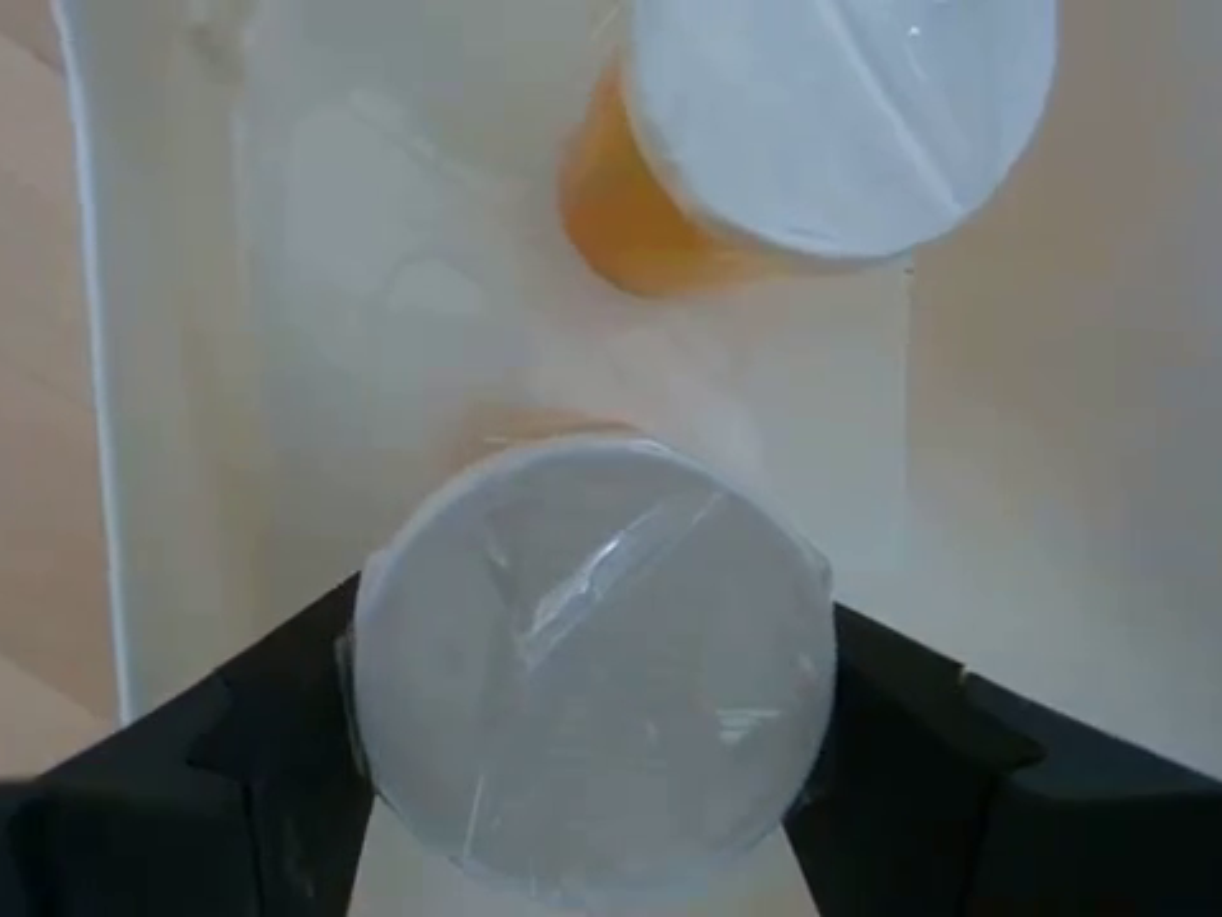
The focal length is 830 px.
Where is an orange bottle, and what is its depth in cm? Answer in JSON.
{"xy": [579, 648], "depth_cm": 7.5}
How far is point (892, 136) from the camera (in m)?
0.085
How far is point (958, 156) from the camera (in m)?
0.086
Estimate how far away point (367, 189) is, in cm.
15.0
